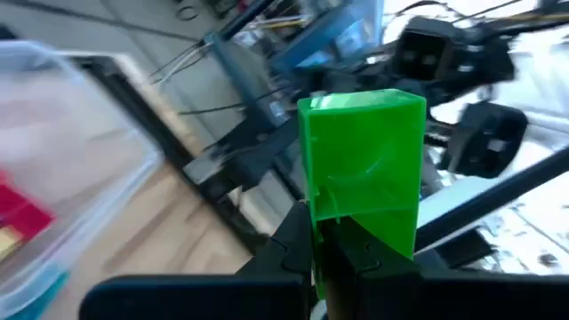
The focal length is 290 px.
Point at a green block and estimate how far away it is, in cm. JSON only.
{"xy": [362, 127], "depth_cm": 8.2}
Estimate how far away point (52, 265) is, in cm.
33.8
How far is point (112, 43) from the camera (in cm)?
244.3
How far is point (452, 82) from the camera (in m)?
0.29
